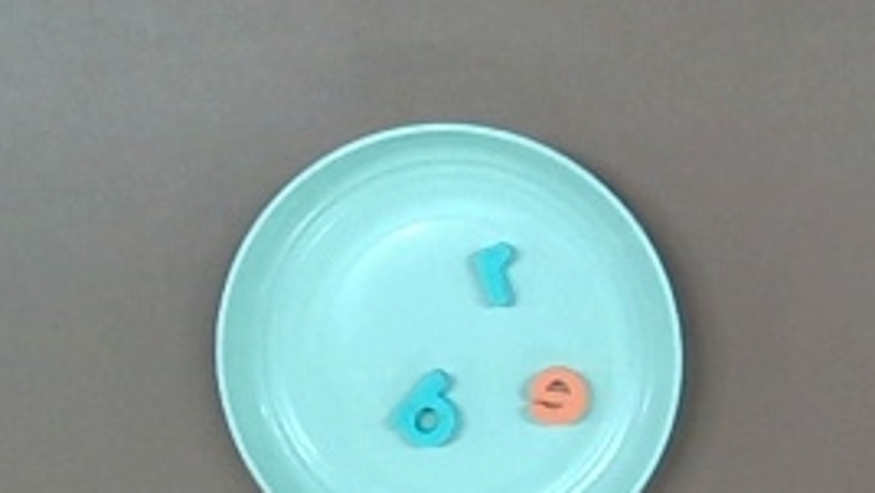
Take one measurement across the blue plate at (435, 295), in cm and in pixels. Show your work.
True span ≈ 19.8 cm
Edge pixels: (217, 355), (680, 355)
Span in pixels = 680 - 217 = 463 px
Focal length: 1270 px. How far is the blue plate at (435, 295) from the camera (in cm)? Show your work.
Depth = focal length × true span / span in pixels = 1270 × 19.8 / 463 = 54.3 cm
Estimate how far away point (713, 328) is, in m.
0.559
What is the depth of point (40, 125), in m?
0.549
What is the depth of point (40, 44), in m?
0.543
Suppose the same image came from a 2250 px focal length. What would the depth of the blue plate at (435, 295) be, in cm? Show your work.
Depth = focal length × true span / span in pixels = 2250 × 19.8 / 463 = 96.2 cm
